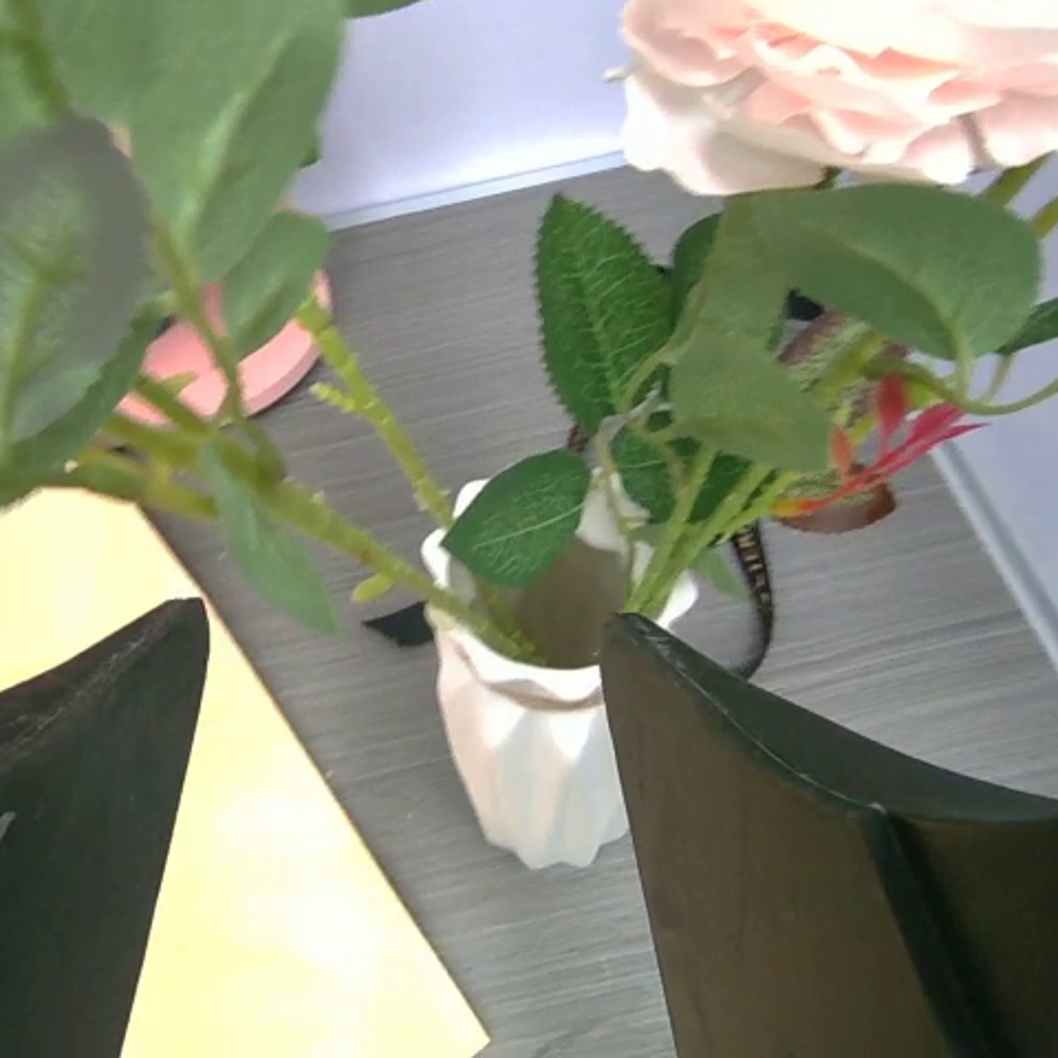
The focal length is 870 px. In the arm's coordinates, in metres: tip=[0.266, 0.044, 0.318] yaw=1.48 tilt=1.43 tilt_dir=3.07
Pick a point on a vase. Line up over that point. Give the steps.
Vase: pixel (527, 726)
Spot straight below the gripper: (510, 903)
Offset right in the image ≈ 0.018 m
Offset up in the image ≈ 0.018 m
Image right, in the arm's axes = (cos(yaw), sin(yaw)) = (cos(1.48), sin(1.48)) = (0.091, 0.996)
Image up, in the arm's axes = (-sin(yaw), cos(yaw)) = (-0.996, 0.091)
Move = offset right * image right + offset up * image up = 0.018 * (0.091, 0.996) + 0.018 * (-0.996, 0.091) = (-0.016, 0.020) m
Goal = tip + move = (0.266, 0.044) + (-0.016, 0.020) = (0.250, 0.064) m
Distance to move = sqrt((-0.016)^2 + 0.020^2) = 0.026 m
Already lined up (within 0.02 m)? 0.026 >= 0.02, so no
